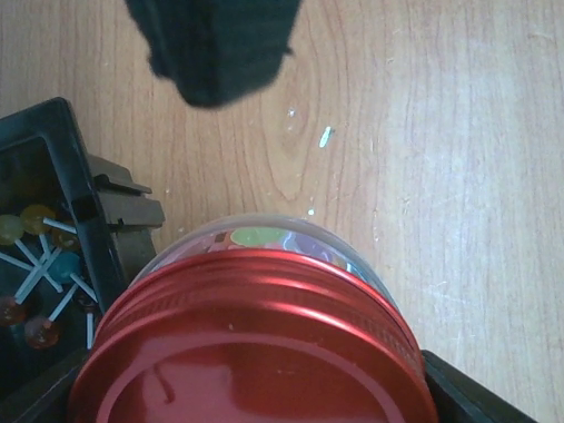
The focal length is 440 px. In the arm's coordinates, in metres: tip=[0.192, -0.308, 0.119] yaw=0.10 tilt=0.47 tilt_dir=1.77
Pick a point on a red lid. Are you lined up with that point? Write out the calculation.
Red lid: at (245, 365)
Where the gripper would land: (255, 377)
Offset right in the picture ≈ -0.001 m
Offset up in the picture ≈ 0.010 m
Picture right, in the arm's axes = (cos(yaw), sin(yaw)) = (cos(0.10), sin(0.10)) = (0.995, 0.100)
Picture up, in the arm's axes = (-sin(yaw), cos(yaw)) = (-0.100, 0.995)
Move = offset right × picture right + offset up × picture up = -0.001 × (0.995, 0.100) + 0.010 × (-0.100, 0.995) = (-0.002, 0.010) m
New position = tip + move = (0.192, -0.308) + (-0.002, 0.010) = (0.190, -0.298) m
Distance to move = √((-0.002)² + 0.010²) = 0.010 m
Lined up (within 0.02 m)? 0.010 < 0.02, so yes
